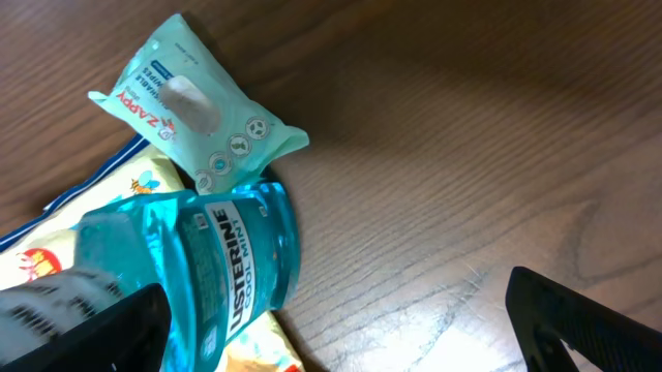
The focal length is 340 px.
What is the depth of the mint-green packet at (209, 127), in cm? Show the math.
Actual size ≈ 10.6 cm
Endpoints: (134, 56), (258, 173)
Size in the image = √((258 - 134)² + (173 - 56)²) = 170 px
Distance from the camera = focal length · actual size / size in the image = 340 · 10.6 / 170 = 21.2 cm
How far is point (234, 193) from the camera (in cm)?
18.8
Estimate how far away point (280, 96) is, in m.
0.233
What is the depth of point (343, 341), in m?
0.224
